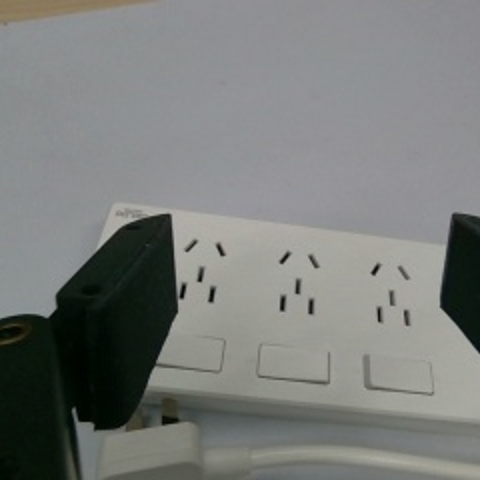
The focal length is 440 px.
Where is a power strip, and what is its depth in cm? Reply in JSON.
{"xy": [315, 337], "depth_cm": 18.5}
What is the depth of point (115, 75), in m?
0.29
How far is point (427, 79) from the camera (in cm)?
33.4
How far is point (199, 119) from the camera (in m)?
0.28
